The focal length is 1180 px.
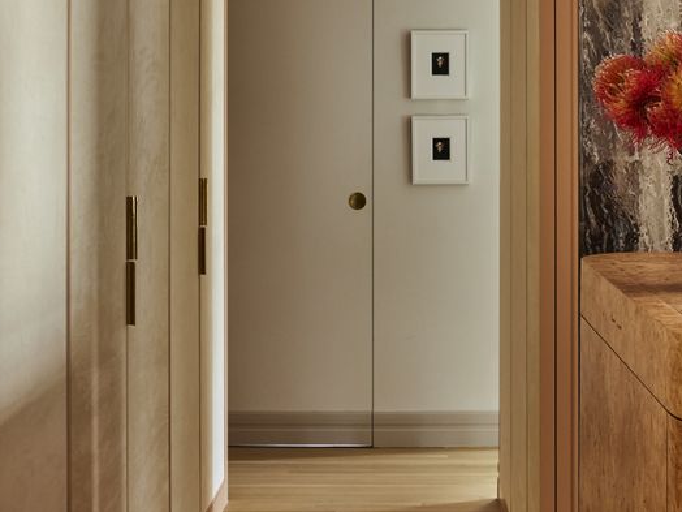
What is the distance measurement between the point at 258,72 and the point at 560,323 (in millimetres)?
2543

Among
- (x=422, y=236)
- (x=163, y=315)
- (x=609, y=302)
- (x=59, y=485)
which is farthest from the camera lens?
(x=422, y=236)

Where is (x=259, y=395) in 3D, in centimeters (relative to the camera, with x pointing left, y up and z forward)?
(36, -61, 537)

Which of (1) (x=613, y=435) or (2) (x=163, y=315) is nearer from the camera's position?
(1) (x=613, y=435)

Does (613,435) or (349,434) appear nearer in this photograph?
(613,435)

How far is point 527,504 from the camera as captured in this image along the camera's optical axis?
3480mm

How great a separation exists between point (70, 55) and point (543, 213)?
4.19 ft

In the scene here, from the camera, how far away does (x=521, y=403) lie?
3.68 meters

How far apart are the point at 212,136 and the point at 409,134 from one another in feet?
4.24

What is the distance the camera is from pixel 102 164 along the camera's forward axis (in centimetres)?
266

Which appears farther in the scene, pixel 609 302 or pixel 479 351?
pixel 479 351

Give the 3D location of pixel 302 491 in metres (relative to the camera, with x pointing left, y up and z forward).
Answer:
(0.14, -0.90, 4.67)

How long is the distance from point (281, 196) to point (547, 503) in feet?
8.07

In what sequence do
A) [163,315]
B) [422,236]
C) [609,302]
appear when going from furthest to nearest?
[422,236] → [163,315] → [609,302]

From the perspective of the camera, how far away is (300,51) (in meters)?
5.20

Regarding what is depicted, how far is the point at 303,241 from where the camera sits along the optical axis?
528 centimetres

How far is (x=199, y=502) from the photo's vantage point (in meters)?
4.02

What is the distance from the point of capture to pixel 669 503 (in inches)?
58.2

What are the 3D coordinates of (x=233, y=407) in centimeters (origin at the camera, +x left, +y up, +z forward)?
(47, -66, 537)

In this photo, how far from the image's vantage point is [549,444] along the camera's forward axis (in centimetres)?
312

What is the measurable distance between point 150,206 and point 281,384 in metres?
2.33

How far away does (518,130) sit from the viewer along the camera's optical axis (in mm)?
3579

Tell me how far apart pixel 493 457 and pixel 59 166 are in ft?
10.5
